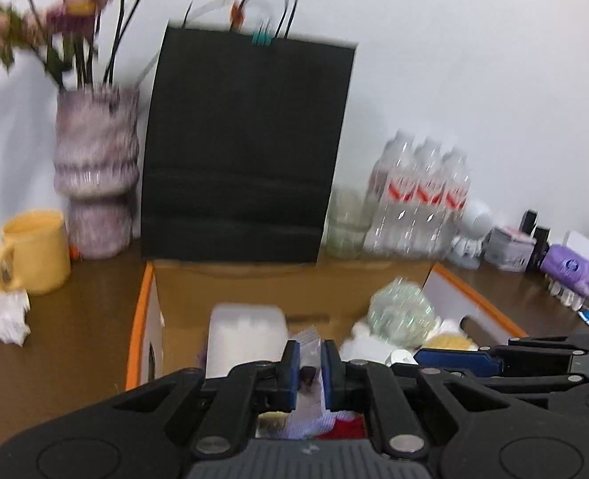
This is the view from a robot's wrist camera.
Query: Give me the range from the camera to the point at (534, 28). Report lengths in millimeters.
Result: 495
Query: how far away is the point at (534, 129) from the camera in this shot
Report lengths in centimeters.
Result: 59.8
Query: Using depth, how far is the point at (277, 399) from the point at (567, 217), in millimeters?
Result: 1029
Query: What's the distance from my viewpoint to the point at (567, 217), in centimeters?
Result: 72.3
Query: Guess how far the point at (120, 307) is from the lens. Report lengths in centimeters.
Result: 33.2
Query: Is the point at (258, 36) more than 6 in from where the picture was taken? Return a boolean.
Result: true
